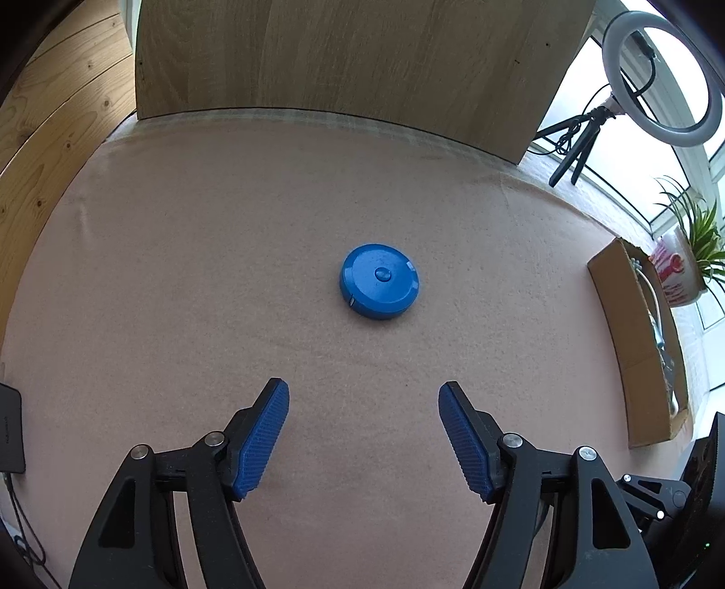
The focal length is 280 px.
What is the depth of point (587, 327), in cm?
22.7
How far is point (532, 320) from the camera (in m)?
0.21
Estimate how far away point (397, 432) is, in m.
0.14
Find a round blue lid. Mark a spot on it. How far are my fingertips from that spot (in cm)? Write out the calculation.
Where the fingertips would meet: at (363, 381), depth ≈ 13.1 cm
Round blue lid: at (379, 279), depth ≈ 16.8 cm
Forward = object depth - fingertip depth = 16.8 - 13.1 = 3.7 cm
Right of the fingertips ≈ 1.0 cm
Down from the fingertips ≈ -5.2 cm
Straight-line distance = √(forward² + right² + down²) = √(3.7² + 1.0² + (-5.2)²) = 6.5 cm
